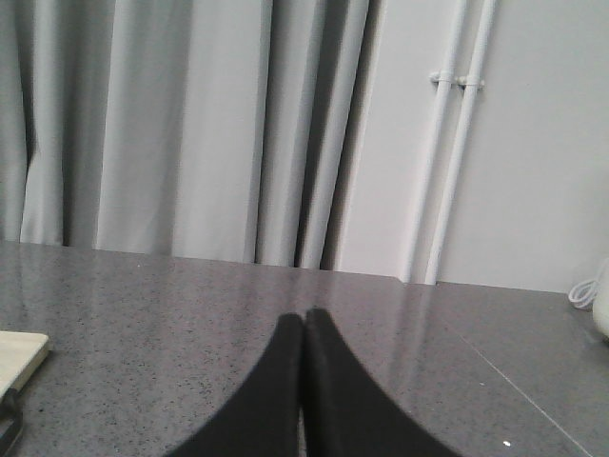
From the lens, pixel x=268, y=59 is about 726mm away.
Looking through the camera, pixel x=456, y=117 is about 789mm away.
The picture puts pixel x=265, y=268 at a depth of 768mm.
